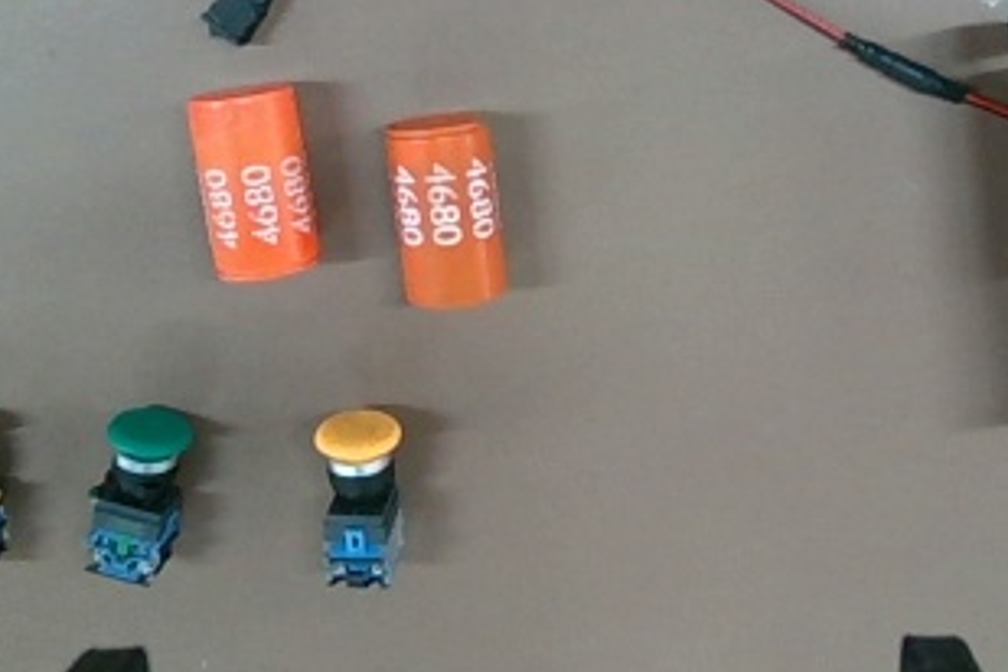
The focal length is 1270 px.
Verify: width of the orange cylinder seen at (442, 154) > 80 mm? No.
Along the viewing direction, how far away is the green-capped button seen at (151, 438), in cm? 58.6 cm.
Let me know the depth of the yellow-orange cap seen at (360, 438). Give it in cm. 57.9 cm.
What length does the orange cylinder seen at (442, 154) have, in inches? 3.3 in.
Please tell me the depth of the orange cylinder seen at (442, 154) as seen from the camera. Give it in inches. 21.2 in.
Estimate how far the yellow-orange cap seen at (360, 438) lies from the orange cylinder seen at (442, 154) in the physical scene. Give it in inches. 5.6 in.
